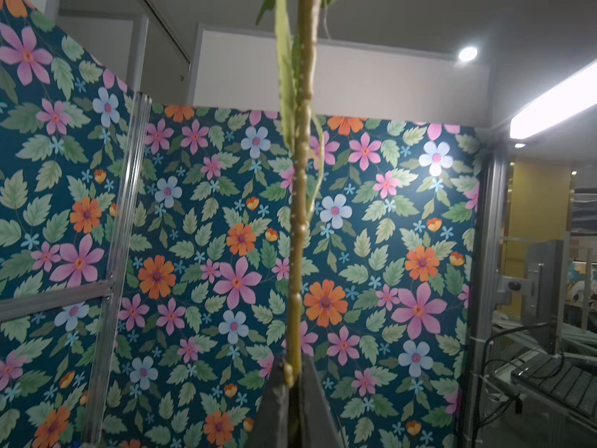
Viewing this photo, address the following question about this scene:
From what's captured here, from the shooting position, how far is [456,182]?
2.258 feet

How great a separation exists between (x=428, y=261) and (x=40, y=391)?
1.014 meters

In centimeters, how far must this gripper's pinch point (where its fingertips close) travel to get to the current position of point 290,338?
2.3

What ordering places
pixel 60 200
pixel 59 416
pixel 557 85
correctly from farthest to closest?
1. pixel 59 416
2. pixel 60 200
3. pixel 557 85

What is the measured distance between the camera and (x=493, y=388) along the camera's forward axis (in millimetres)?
639

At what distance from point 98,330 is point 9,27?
68.5 cm

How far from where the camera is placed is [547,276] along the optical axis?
20.63 inches

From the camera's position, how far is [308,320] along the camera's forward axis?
2.323 feet

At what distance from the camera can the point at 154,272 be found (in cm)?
74.3

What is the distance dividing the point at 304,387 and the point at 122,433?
99.8 centimetres

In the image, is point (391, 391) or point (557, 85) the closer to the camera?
point (557, 85)

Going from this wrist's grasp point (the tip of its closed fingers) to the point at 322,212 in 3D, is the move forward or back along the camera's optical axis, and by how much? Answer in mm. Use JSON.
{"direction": "forward", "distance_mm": 618}

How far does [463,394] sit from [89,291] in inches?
40.29

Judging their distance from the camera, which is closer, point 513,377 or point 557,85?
point 557,85

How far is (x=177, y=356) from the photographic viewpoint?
0.731m

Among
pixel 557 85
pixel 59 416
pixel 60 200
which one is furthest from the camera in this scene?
pixel 59 416

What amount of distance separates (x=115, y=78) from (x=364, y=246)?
2.590 feet

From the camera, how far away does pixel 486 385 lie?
63.8 cm

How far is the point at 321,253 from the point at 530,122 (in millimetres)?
543

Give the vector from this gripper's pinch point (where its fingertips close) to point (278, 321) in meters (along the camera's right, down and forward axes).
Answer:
(-0.058, 0.210, 0.620)

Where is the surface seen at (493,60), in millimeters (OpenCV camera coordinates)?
(627, -491, 807)

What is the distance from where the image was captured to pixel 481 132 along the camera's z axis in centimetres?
68.7

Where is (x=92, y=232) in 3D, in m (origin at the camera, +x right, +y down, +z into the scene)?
(-0.547, 0.022, 0.660)

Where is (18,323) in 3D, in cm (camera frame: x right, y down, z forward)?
(-59.1, 19.6, 52.0)

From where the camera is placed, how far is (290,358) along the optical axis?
81 mm

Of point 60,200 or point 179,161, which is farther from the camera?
point 179,161

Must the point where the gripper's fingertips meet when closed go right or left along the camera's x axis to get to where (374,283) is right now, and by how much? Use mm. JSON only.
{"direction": "right", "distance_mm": 211}
